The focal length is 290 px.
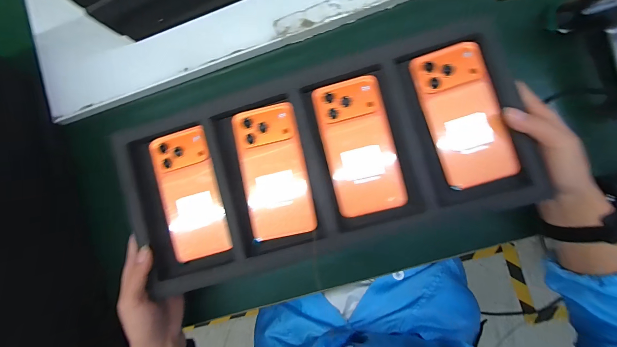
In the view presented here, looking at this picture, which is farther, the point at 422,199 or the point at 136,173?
the point at 136,173

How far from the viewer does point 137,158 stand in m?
0.374

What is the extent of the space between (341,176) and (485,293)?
3.536 feet

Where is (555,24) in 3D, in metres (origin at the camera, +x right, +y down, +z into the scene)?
(0.332, -0.201, 0.390)

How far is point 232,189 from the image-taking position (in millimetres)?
360

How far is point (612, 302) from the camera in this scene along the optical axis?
1.043ft

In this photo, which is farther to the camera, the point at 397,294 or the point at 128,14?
the point at 397,294

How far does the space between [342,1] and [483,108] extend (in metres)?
0.245

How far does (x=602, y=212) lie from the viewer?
310mm

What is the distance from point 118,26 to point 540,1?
0.590 m

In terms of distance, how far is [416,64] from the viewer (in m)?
0.346

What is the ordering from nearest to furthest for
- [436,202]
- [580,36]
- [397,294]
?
[436,202] → [580,36] → [397,294]

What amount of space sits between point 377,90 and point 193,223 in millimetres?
285

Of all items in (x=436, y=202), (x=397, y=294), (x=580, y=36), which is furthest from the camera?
(x=397, y=294)

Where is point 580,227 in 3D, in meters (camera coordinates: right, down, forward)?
(0.299, 0.059, 0.319)

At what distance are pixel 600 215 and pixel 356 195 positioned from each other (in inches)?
10.15

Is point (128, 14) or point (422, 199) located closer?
point (422, 199)

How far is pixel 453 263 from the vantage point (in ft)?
1.726

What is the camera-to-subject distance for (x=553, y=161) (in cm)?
31.1

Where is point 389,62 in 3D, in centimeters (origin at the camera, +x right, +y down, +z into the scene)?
(9.5, -13.1, 34.1)

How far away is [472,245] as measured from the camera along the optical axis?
39.9 cm

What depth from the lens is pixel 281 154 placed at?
0.363 m

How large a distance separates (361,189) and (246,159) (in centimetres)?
14.7
